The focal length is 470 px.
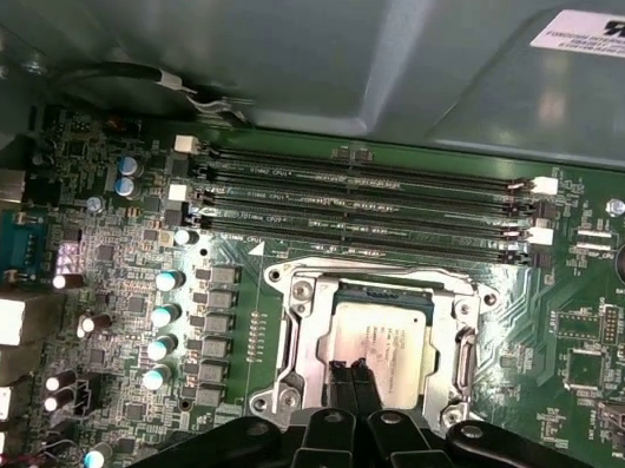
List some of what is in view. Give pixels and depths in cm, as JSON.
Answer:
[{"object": "cpu", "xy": [379, 340], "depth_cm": 19.8}]

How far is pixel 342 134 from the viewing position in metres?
0.207

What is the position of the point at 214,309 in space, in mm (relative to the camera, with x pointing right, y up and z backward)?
(-43, -33, -206)

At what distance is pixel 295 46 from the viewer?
132 millimetres

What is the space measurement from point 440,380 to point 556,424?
0.190 feet

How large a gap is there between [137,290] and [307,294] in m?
0.076

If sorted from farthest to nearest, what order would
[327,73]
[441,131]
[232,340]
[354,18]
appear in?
1. [232,340]
2. [441,131]
3. [327,73]
4. [354,18]

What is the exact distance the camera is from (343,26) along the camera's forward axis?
117 mm

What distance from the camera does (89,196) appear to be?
0.691 ft

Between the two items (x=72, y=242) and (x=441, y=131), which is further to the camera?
(x=72, y=242)

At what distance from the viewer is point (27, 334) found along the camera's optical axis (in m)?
0.185

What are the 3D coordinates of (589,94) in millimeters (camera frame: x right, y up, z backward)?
(79, 40, -129)

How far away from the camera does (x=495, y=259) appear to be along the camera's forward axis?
0.202 m

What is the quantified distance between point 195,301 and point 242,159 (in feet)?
0.215

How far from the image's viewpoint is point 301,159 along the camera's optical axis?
20.6cm

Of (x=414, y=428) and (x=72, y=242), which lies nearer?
(x=414, y=428)

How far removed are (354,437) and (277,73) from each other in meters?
0.113

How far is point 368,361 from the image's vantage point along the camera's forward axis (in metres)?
0.198
